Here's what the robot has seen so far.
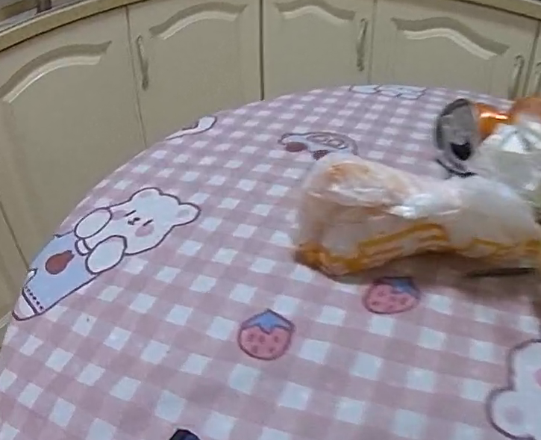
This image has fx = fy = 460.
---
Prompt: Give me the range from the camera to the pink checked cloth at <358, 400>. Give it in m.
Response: 0.174

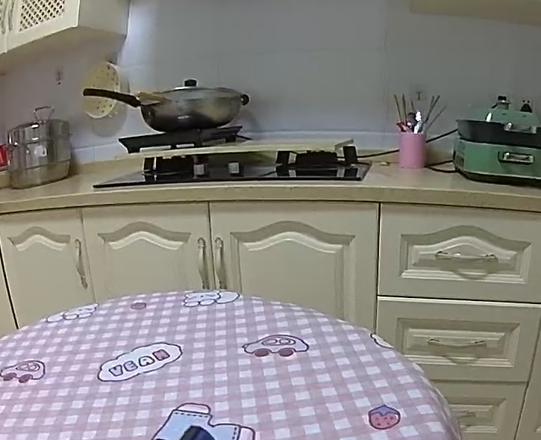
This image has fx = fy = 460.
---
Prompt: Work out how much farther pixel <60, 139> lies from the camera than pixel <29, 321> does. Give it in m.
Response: 0.309

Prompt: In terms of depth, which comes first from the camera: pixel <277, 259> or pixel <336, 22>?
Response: pixel <277, 259>

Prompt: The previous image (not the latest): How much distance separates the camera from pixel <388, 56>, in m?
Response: 1.058

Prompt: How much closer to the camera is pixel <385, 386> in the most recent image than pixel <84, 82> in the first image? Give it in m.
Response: 0.634

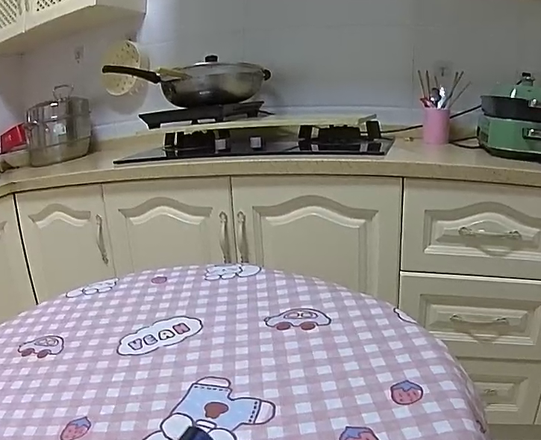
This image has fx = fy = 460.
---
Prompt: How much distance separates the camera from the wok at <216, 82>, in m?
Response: 1.320

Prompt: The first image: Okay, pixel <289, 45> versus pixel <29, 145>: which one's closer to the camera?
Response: pixel <29, 145>

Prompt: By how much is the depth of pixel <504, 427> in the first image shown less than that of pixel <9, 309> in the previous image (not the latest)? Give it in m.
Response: 1.227

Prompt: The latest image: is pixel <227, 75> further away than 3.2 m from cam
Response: No.

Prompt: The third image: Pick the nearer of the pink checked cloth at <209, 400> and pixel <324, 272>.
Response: pink checked cloth at <209, 400>

